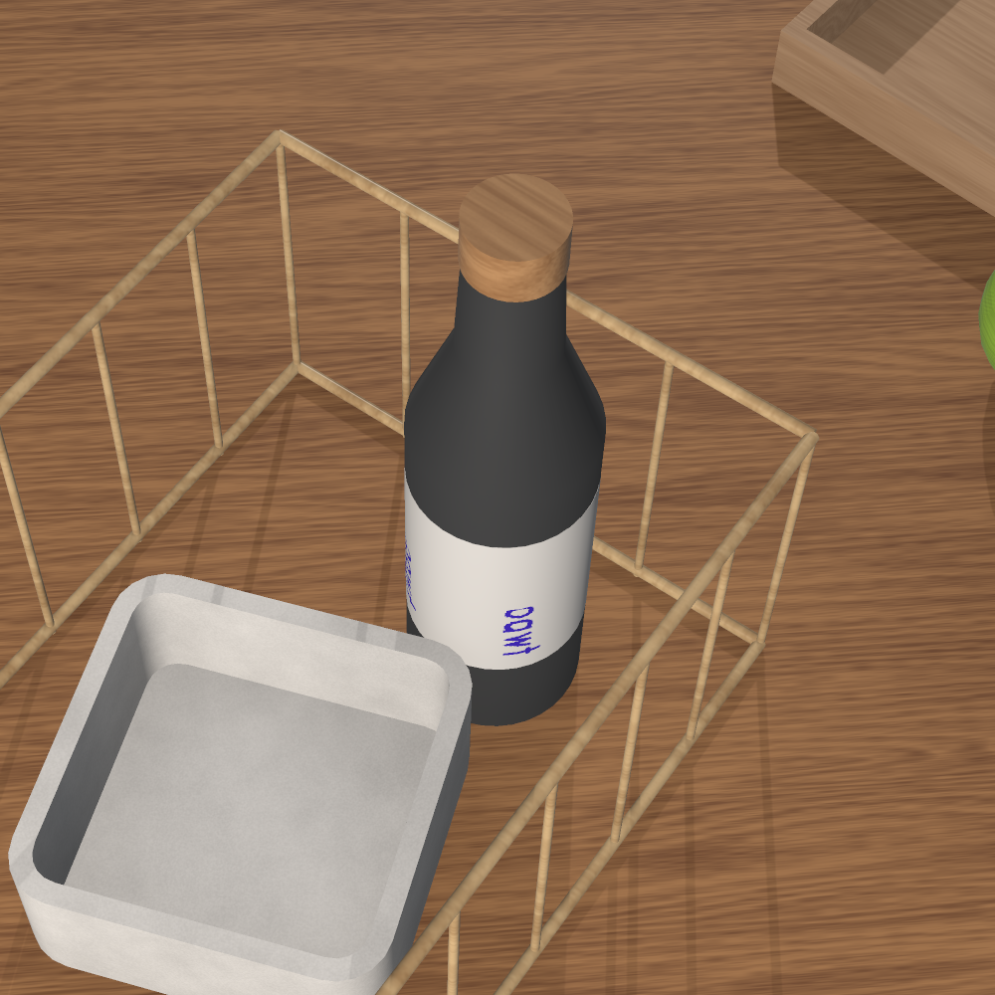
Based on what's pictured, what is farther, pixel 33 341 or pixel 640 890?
pixel 33 341

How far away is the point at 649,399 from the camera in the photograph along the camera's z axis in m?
0.843

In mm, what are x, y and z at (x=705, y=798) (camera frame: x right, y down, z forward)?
(70, 101, 753)

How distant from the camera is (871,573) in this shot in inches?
31.64

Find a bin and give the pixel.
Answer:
(244, 796)

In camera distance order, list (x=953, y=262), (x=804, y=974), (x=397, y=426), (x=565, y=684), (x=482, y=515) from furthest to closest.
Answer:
1. (x=953, y=262)
2. (x=397, y=426)
3. (x=565, y=684)
4. (x=804, y=974)
5. (x=482, y=515)

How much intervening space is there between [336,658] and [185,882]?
87mm

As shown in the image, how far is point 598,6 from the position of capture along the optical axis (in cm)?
95.5

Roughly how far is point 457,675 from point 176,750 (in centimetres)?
10.5

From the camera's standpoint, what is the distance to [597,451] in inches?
25.98

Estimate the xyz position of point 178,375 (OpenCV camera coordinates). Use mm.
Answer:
(-120, -46, 843)

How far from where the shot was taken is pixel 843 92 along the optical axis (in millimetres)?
908

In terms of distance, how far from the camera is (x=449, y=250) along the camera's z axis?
880 millimetres

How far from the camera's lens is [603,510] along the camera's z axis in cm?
81.5

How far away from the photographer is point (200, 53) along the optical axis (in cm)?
93.3

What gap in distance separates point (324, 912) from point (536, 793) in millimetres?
144

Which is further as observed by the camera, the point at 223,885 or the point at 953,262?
the point at 953,262

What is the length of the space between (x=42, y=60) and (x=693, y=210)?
276 mm
